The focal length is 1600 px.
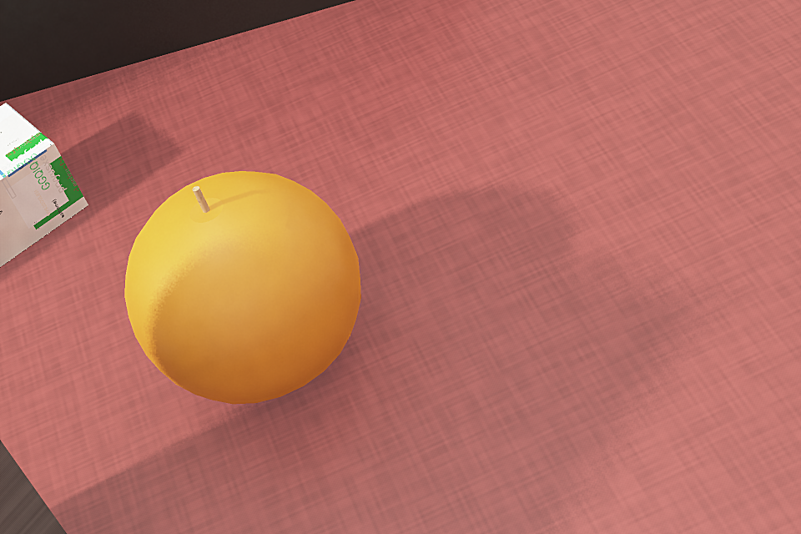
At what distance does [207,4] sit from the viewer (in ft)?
2.42

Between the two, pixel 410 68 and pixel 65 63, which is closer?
pixel 410 68

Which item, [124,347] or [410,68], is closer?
[124,347]

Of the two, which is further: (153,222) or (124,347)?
(124,347)

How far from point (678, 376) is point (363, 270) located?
0.14 m

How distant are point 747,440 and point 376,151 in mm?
220

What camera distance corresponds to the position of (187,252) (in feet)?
1.75

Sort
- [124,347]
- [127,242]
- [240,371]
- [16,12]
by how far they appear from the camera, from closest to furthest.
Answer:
[240,371], [124,347], [127,242], [16,12]

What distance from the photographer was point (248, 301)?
1.733ft

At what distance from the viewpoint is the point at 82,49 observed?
2.458ft

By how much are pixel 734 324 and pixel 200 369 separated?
0.18 m

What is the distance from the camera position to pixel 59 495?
1.890 feet

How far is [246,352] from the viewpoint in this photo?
21.02 inches

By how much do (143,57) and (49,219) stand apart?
0.11 metres

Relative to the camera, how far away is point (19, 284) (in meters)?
0.67

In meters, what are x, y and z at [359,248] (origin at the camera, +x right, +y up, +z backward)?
(-0.016, 0.007, -0.625)

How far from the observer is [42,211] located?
676 millimetres

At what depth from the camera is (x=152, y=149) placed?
2.317 feet

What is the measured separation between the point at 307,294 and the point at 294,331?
0.52 inches

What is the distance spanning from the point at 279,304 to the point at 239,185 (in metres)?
0.05

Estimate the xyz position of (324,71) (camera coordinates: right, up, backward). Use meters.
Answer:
(-0.034, 0.087, -0.712)

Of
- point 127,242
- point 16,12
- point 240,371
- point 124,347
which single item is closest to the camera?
point 240,371

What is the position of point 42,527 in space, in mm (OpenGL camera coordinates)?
(-112, -82, -500)
